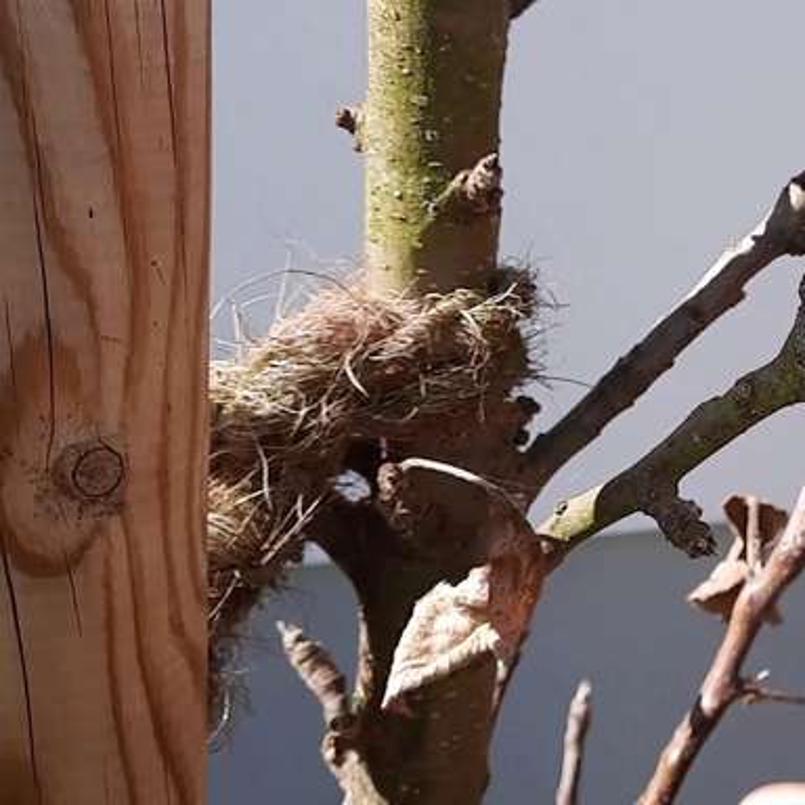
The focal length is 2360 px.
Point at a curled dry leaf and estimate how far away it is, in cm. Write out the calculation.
Location: (472, 604)
Edge pixels: (401, 711), (525, 518)
Apparent span = √((525 − 401)² + (711 − 518)²) = 229 px
Physical span ≈ 4.7 cm
Distance from the camera = focal length × physical span / apparent span = 2360 × 4.7 / 229 = 48.4 cm
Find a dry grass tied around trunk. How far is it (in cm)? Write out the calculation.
Location: (342, 416)
Edge pixels: (208, 546), (514, 269)
Apparent span = √((514 − 208)² + (546 − 269)²) = 413 px
Physical span ≈ 9.3 cm
Distance from the camera = focal length × physical span / apparent span = 2360 × 9.3 / 413 = 53.1 cm
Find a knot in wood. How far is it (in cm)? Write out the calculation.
Location: (91, 472)
Edge pixels: (55, 462), (122, 481)
Apparent span = √((122 − 55)² + (481 − 462)²) = 70 px
Physical span ≈ 1.2 cm
Distance from the camera = focal length × physical span / apparent span = 2360 × 1.2 / 70 = 40.5 cm
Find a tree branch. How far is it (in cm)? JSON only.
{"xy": [741, 411], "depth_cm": 49.0}
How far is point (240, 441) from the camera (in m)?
0.527
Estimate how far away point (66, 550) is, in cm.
41.5
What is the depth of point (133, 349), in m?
0.413
